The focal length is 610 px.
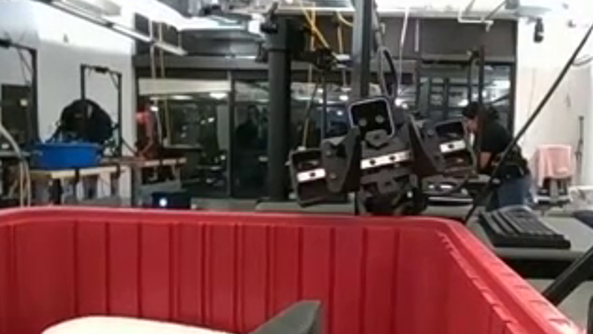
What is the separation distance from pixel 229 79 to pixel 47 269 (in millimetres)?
5995

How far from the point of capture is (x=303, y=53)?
1451 millimetres

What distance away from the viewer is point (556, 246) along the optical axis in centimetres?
121.3

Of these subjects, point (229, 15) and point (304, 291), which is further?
point (229, 15)

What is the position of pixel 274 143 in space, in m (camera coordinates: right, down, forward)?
(-0.043, -0.051, 1.408)

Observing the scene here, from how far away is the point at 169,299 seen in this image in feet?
2.080

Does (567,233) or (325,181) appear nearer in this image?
(325,181)

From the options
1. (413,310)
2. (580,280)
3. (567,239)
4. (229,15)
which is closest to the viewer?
(413,310)

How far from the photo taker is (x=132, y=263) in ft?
2.103

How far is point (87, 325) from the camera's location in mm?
602

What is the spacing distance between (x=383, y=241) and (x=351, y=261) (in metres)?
0.038

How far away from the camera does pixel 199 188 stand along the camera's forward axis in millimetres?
6652

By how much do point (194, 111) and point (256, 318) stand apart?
614.3cm

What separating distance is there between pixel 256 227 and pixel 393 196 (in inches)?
5.53

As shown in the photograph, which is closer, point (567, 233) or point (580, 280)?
point (580, 280)

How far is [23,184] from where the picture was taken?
4.965m

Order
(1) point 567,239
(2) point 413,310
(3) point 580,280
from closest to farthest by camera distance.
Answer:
(2) point 413,310 → (3) point 580,280 → (1) point 567,239

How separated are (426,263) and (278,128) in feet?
2.880

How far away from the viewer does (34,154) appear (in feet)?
17.468

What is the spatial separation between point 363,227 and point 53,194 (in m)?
5.293

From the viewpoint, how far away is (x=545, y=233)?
126.4 centimetres

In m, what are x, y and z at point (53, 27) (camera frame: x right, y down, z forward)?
(-2.328, -1.350, 6.482)

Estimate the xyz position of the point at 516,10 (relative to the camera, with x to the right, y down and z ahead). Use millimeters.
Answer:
(2160, -1539, 5790)
